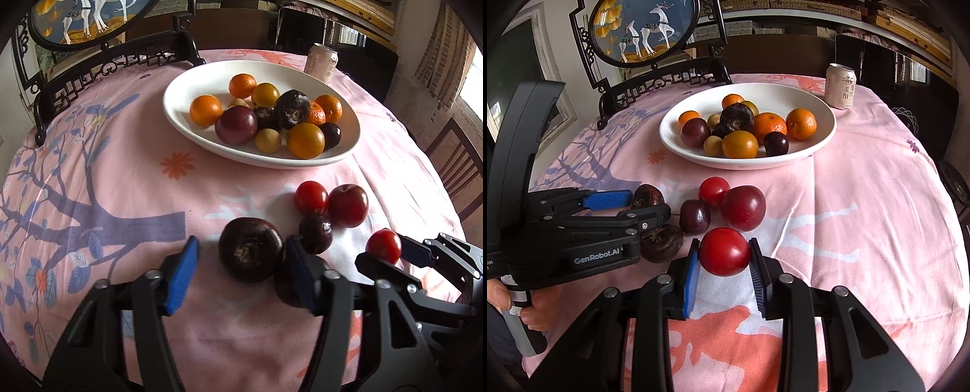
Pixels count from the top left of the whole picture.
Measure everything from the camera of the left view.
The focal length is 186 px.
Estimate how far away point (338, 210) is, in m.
0.135
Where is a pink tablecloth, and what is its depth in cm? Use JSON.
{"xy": [120, 187], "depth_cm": 15.0}
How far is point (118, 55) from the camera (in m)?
0.236
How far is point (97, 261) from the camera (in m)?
0.111
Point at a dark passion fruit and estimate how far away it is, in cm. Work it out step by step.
Position in the image: (250, 249)
Endpoints: (218, 246), (283, 253)
Size in pixels = √((283 − 218)² + (253 − 246)²) = 65 px
Real size ≈ 4.1 cm
Depth = focal length × real size / size in pixels = 186 × 4.1 / 65 = 11.7 cm
